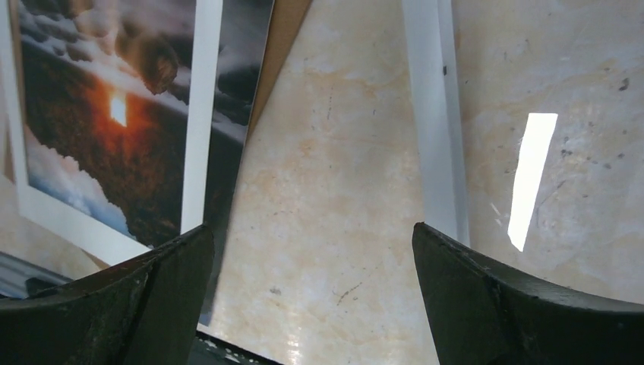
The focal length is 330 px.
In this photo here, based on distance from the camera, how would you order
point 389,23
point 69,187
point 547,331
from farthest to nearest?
point 69,187 → point 389,23 → point 547,331

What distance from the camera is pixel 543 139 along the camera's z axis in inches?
7.14

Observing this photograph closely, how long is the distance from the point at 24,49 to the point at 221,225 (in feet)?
0.969

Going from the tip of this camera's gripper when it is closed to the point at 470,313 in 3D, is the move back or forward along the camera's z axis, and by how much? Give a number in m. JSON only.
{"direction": "back", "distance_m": 0.056}

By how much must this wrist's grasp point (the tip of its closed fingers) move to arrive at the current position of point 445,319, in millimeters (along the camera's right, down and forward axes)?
(46, 25, -38)

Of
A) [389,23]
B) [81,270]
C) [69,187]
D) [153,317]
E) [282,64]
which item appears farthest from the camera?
[81,270]

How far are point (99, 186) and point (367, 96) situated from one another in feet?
1.007

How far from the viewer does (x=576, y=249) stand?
0.615 ft

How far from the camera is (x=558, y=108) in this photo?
175 millimetres

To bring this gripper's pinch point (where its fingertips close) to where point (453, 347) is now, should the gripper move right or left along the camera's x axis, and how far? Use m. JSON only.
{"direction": "right", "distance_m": 0.046}

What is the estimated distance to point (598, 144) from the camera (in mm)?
172

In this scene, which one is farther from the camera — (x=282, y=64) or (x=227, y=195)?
(x=227, y=195)

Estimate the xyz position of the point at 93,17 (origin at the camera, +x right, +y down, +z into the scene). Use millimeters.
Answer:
(-208, -152, 294)

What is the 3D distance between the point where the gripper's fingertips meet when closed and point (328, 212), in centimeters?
9.9

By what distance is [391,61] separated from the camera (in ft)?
0.668

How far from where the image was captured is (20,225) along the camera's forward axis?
17.53 inches

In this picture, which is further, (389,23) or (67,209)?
(67,209)

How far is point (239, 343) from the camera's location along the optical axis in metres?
0.324

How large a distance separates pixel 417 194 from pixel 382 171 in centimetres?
2.8

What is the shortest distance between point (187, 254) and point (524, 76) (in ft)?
0.621

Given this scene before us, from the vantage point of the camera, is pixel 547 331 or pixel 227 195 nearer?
pixel 547 331

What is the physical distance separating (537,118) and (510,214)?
2.27 inches

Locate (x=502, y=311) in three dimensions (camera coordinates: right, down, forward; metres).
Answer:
(0.043, 0.030, 0.077)

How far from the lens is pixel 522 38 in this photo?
0.174 metres

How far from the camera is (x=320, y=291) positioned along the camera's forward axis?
0.269 m

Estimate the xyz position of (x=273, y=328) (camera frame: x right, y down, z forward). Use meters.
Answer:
(-0.045, 0.132, 0.300)

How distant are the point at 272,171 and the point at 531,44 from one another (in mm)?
185
